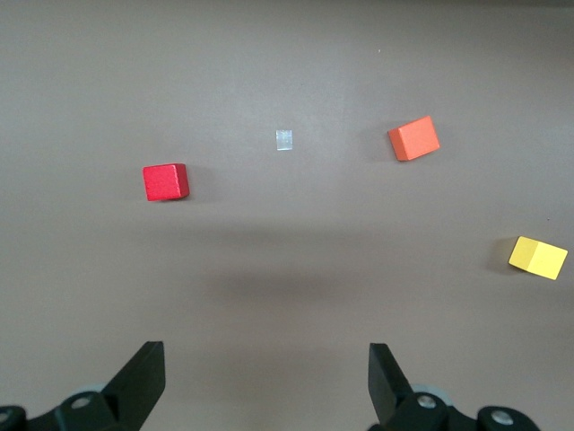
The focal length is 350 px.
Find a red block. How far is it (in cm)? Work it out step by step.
Position in the image: (166, 183)
Edge pixels: (145, 184), (186, 179)
Apparent span = √((186 − 145)² + (184 − 179)²) = 41 px
Actual span ≈ 5.9 cm
Distance = focal length × actual span / apparent span = 350 × 5.9 / 41 = 50.4 cm
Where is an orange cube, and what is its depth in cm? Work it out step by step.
Position in the image: (413, 139)
Edge pixels: (408, 123), (420, 155)
Apparent span = √((420 − 408)² + (155 − 123)²) = 34 px
Actual span ≈ 4.9 cm
Distance = focal length × actual span / apparent span = 350 × 4.9 / 34 = 50.4 cm
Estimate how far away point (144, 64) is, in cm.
51.2
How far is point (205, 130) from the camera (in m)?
0.530
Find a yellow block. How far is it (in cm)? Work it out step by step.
Position in the image: (539, 258)
Edge pixels: (532, 273), (543, 242)
Apparent span = √((543 − 532)² + (273 − 242)²) = 33 px
Actual span ≈ 5.0 cm
Distance = focal length × actual span / apparent span = 350 × 5.0 / 33 = 53.0 cm
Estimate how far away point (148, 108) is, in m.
0.522
